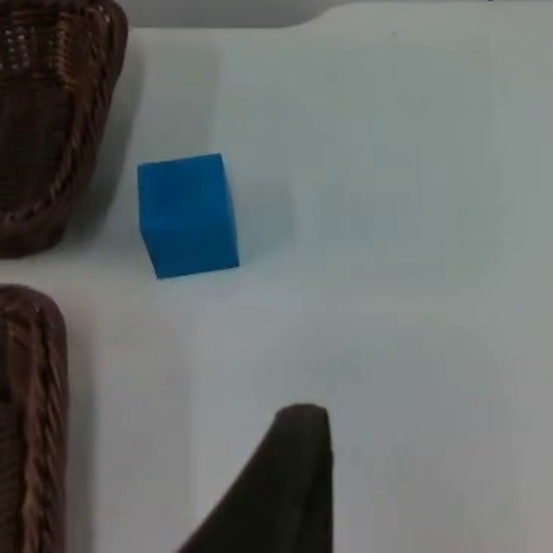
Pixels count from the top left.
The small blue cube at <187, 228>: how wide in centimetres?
5.2 cm
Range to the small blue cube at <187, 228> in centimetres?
50.8 cm
